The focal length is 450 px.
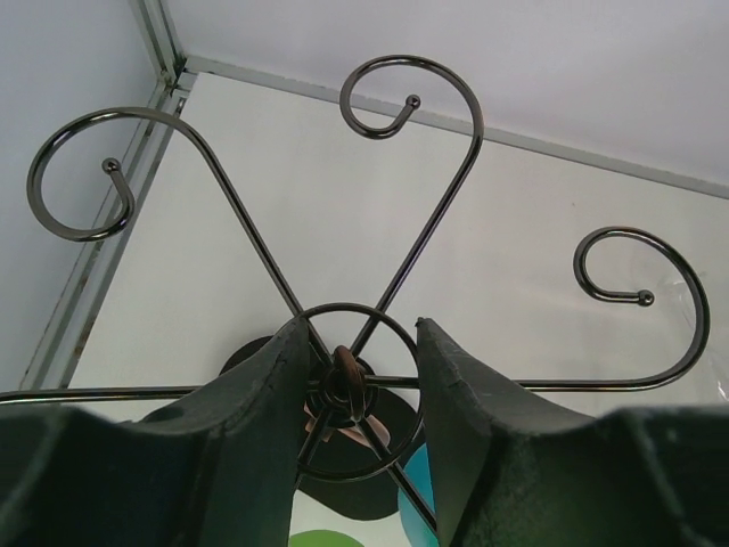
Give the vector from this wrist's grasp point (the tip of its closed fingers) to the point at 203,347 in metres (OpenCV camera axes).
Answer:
(-0.166, 0.056, 0.304)

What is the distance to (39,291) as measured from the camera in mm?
450

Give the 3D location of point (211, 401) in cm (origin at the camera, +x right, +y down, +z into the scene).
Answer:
(-2.9, 2.3, 8.1)

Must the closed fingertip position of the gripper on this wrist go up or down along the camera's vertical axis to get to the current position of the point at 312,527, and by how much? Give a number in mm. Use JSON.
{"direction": "down", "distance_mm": 216}

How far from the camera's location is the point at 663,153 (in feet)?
2.008

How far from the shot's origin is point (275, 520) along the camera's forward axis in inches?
3.40

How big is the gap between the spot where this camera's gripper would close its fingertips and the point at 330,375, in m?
0.018

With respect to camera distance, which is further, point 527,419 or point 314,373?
point 314,373

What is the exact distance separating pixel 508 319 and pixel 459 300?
6.1 centimetres

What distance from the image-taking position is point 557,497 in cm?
4.4

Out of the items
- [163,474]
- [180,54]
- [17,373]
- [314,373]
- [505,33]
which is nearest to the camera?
[163,474]

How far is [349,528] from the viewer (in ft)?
1.352

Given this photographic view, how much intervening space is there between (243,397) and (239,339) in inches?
15.58

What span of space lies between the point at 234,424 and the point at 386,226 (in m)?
0.478

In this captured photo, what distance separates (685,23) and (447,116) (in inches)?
10.78

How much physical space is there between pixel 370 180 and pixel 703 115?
1.382 ft

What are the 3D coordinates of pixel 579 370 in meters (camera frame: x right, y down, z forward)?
(0.241, 0.110, 0.504)

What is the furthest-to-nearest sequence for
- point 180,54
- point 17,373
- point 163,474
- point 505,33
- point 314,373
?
point 180,54 > point 505,33 > point 17,373 > point 314,373 > point 163,474

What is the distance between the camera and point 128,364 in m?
0.436

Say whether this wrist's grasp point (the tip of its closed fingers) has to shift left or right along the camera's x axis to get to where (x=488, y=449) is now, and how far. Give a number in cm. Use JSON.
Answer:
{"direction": "right", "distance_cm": 1.7}

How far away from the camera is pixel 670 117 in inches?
21.87

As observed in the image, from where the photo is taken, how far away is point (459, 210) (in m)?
0.560

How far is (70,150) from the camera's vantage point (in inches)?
17.77

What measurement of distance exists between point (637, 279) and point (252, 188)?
49.5 cm

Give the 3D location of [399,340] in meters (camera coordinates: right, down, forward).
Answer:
(0.034, 0.072, 0.486)

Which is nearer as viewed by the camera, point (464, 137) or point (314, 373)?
point (314, 373)
